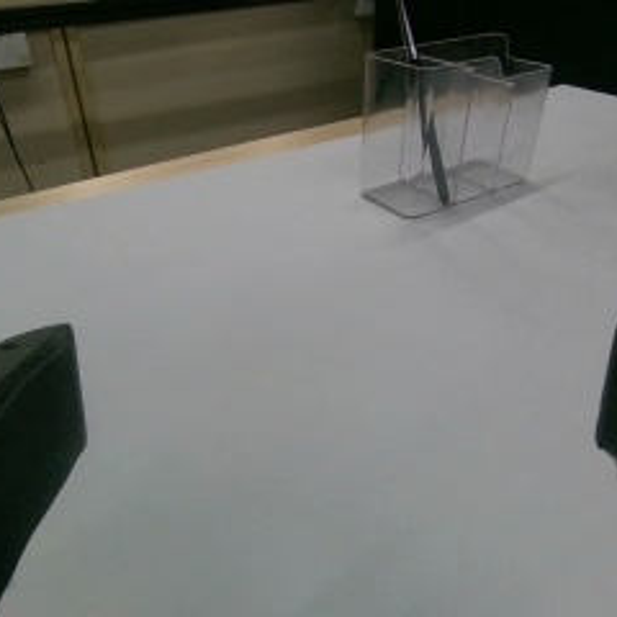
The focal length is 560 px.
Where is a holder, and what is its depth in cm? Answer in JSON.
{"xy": [453, 104], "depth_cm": 35.4}
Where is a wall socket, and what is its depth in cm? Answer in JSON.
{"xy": [1, 47], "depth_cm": 124.4}
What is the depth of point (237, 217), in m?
0.401
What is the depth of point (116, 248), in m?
0.368
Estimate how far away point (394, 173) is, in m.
0.385
